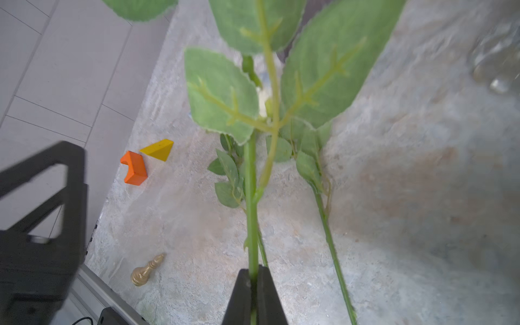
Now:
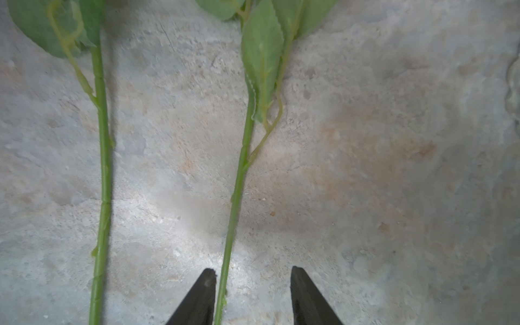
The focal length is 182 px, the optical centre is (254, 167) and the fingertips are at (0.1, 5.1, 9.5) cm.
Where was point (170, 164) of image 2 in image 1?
[287, 233]
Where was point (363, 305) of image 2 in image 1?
[492, 296]
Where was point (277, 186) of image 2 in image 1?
[350, 222]
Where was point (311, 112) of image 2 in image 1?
[348, 173]
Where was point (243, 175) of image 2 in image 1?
[326, 223]
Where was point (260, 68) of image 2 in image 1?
[309, 172]
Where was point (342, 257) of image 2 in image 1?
[433, 255]
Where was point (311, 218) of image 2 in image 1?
[387, 234]
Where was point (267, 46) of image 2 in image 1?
[307, 164]
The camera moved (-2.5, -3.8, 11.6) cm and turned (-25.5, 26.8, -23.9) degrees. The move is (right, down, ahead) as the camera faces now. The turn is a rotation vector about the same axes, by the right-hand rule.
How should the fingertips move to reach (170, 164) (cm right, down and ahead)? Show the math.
Match in image 1: (287, 233)
Lens distortion: small, but non-square pixels can throw off triangulation
Depth by eye ≈ 12.6 cm
Right of the camera = (x − centre x) × depth ÷ focal length = (170 − 254) × 12.6 ÷ 182 = -5.8 cm
Down from the camera = (y − centre y) × depth ÷ focal length = (164 − 167) × 12.6 ÷ 182 = -0.2 cm
From the fingertips = (right, down, depth) − fingertips = (-5.8, -0.2, 12.6) − (0.1, 5.1, 9.5) = (-5.9, -5.3, 3.1) cm
Between the fingers? no
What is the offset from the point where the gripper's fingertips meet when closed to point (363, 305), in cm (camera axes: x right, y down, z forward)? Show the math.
Match in image 1: (492, 296)
Lens distortion: small
Without the rotation = (492, 296) rotated by (25.5, -26.8, 23.9) degrees = (296, 216)
Parallax in y = 216 − 305 = -89 px
Pixels from centre = 216 − 167 = 49 px
Depth = (focal length × move down − pixels from centre × move ahead) ÷ parallax = (182 × (-3.8) − 49 × 11.6) ÷ (-89) = (-691.6 − 568.4) ÷ (-89) = -1260 ÷ (-89) = 14.2 cm
Right of the camera ≈ 8.6 cm
Down from the camera ≈ 10.0 cm
From the fingertips = (right, down, depth) − fingertips = (8.6, 10.0, 14.2) − (0.1, 5.1, 9.5) = (8.5, 4.9, 4.7) cm
Between the fingers? no
